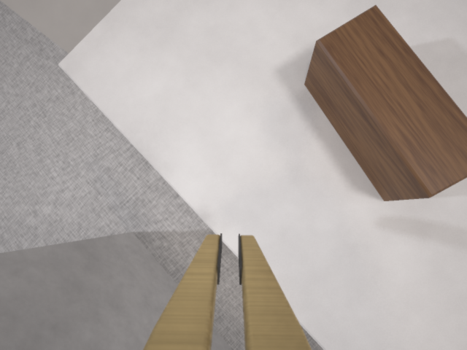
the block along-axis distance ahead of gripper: 4 cm
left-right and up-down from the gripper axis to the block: right by 10 cm, up by 7 cm
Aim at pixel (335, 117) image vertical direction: up
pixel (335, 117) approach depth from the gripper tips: 9 cm
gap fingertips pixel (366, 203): 14 cm
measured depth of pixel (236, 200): 23 cm
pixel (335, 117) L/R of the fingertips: right
